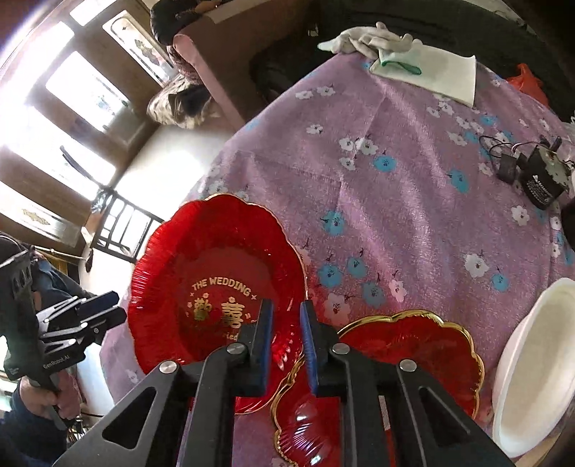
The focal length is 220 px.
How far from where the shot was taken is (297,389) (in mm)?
127

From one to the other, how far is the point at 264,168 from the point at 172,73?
311.7 cm

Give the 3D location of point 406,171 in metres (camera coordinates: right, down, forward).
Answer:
(0.123, -0.076, 0.189)

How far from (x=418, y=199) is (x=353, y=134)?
4.33 inches

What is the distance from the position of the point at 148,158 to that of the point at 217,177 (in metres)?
2.423

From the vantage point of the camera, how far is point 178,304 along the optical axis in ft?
0.751

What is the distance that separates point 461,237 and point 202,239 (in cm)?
25.9

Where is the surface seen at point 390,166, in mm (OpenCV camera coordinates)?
(109, -83, 197)

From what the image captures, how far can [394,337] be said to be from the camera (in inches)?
5.21

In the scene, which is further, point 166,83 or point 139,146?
point 139,146

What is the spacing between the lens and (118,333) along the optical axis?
0.830 feet

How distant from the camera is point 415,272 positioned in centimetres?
15.2

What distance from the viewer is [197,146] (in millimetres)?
1666

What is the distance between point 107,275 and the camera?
1614mm

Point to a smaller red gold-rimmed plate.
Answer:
(413,356)

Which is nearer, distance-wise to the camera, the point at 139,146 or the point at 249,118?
the point at 249,118

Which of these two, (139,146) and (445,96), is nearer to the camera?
(445,96)

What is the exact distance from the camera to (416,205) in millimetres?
173
